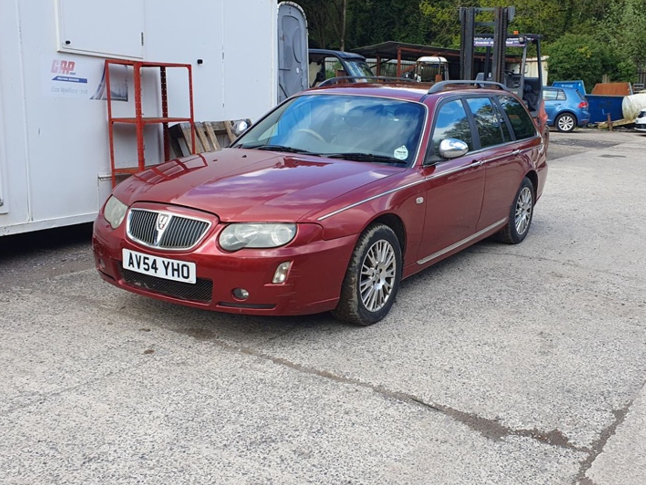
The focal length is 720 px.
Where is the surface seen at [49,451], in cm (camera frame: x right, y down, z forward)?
(-115, 88, 308)

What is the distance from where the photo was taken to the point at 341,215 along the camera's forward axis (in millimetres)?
4391

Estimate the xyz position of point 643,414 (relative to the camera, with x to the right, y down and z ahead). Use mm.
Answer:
(1647, 885, 3564)

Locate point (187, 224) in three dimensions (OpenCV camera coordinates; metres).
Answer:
(-0.79, -0.10, 4.28)

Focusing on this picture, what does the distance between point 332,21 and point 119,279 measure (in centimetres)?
3531

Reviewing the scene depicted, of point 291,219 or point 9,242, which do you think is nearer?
point 291,219

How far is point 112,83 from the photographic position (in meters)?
6.56

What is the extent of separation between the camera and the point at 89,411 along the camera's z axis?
11.3 feet

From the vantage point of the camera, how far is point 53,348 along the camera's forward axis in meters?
4.41

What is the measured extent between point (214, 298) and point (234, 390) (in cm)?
65

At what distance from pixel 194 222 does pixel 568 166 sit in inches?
472

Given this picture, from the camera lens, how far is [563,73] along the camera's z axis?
31890mm

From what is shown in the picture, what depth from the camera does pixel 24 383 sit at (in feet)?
12.1

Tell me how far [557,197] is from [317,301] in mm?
7268

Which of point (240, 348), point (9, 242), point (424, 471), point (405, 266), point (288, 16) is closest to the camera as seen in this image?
point (424, 471)

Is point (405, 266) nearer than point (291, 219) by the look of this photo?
No

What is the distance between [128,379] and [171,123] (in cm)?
426

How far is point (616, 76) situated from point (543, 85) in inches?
473

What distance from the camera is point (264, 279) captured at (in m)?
4.14

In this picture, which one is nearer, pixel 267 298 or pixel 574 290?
pixel 267 298

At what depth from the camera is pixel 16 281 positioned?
211 inches

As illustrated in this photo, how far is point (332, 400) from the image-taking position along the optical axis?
3.68 meters

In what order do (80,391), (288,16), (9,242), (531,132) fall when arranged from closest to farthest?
(80,391) → (9,242) → (531,132) → (288,16)
